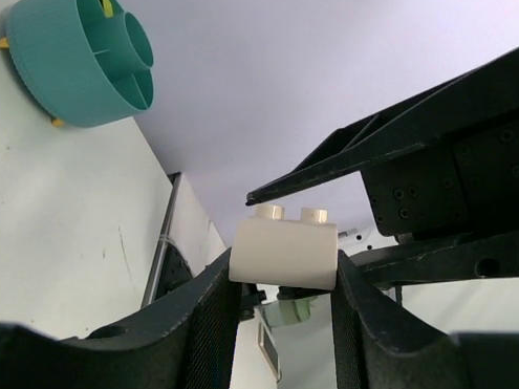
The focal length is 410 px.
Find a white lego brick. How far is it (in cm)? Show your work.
Position in the image: (284, 251)
Edges: (234, 241), (337, 251)
Span in pixels = sqrt((337 - 234)**2 + (251 - 241)**2) = 103 px
Physical span ~ 3.1 cm
Distance from the camera = focal length * physical span / span in pixels = 410 * 3.1 / 103 = 12.3 cm
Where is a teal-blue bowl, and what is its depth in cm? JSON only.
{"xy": [83, 51], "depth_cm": 38.9}
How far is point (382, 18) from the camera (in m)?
0.652
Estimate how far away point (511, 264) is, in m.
0.152
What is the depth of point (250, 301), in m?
0.539
